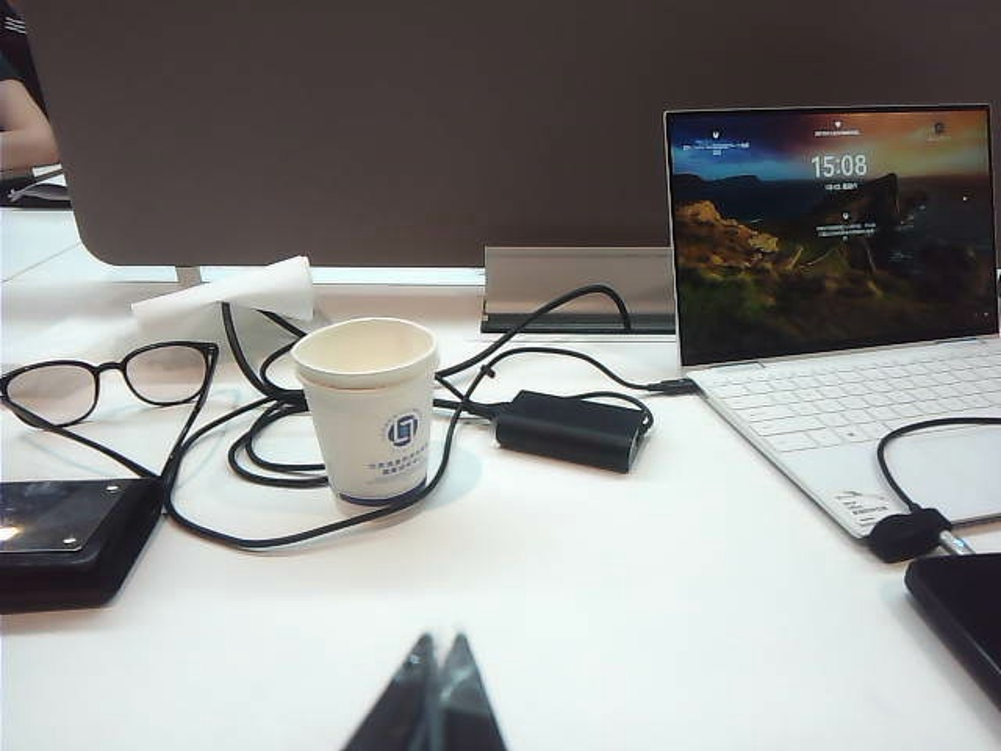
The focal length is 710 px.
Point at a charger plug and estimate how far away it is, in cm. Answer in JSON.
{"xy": [568, 429], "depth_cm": 44.6}
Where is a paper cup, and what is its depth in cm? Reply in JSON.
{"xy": [360, 360], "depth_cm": 39.9}
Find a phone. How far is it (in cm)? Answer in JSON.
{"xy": [957, 587], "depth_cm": 32.4}
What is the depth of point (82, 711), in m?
0.282
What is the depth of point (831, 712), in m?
0.283
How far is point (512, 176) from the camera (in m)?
0.698
